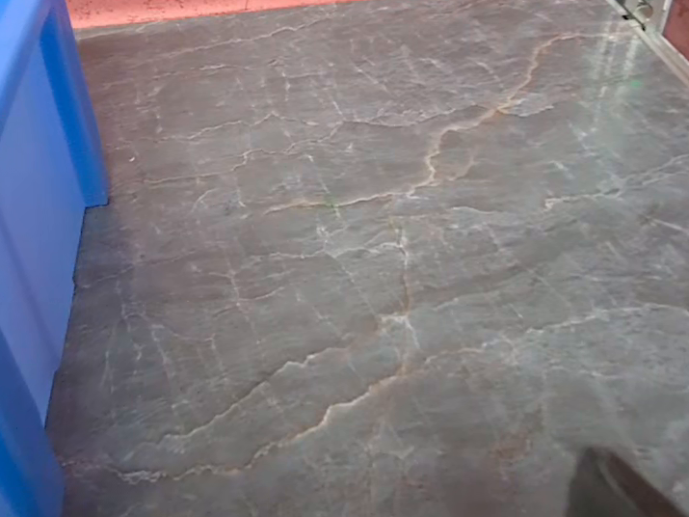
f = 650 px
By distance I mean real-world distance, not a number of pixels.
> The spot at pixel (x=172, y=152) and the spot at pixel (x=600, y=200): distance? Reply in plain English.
Roughly 201 mm in a straight line.
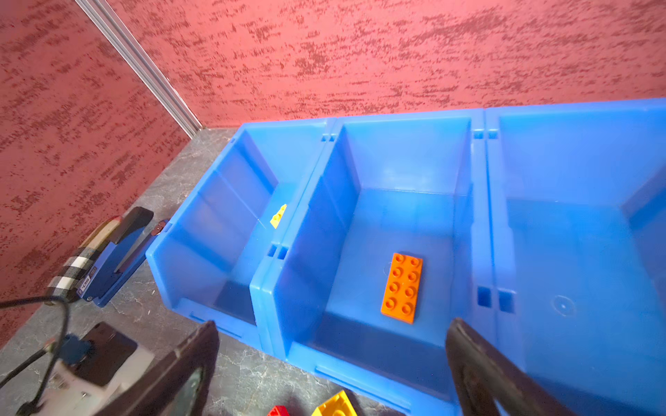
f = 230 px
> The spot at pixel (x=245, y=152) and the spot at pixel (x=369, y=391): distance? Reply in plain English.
Roughly 301 mm in a straight line.
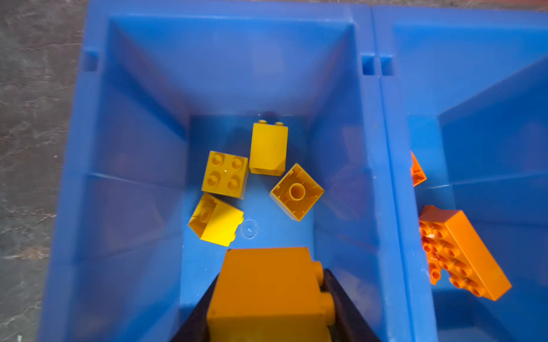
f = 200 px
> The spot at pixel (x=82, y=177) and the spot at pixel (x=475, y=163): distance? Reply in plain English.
Roughly 294 mm in a straight line.
